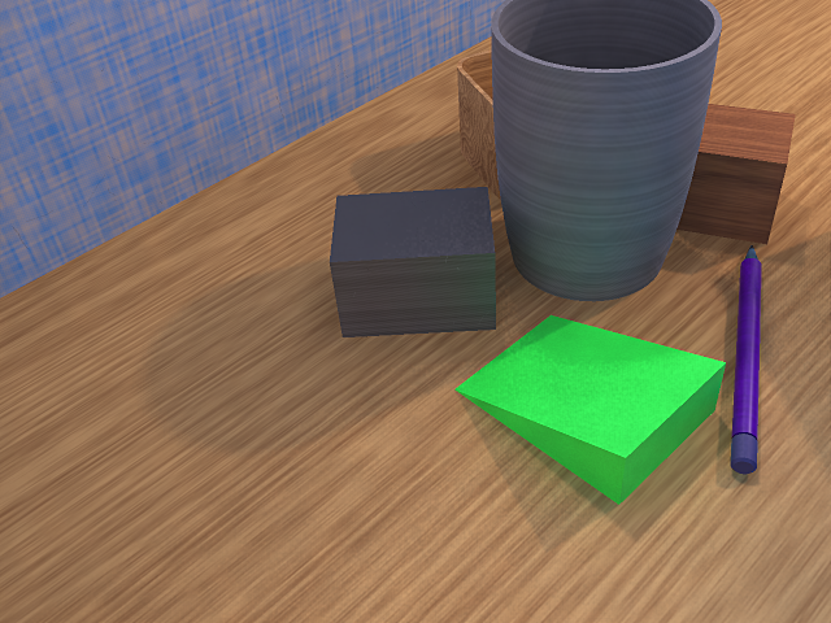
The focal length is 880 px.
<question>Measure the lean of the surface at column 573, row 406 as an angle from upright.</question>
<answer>72°.</answer>
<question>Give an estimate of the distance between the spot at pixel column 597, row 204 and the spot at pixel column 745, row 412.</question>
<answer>3.8in.</answer>
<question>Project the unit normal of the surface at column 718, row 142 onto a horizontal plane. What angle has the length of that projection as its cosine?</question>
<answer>90°.</answer>
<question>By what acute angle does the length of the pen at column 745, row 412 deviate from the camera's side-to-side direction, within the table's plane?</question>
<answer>73°.</answer>
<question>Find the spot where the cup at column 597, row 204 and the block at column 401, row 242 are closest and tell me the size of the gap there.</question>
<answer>0.2in.</answer>
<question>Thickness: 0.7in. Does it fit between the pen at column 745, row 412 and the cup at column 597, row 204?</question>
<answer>Yes.</answer>
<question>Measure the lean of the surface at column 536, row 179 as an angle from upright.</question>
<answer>3°.</answer>
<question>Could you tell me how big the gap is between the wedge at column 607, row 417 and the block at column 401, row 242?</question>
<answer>0.5in.</answer>
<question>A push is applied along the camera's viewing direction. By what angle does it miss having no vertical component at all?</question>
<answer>42°.</answer>
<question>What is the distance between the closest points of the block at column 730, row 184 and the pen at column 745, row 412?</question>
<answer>0.4in.</answer>
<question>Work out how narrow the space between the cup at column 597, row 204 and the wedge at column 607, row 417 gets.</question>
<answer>0.5in.</answer>
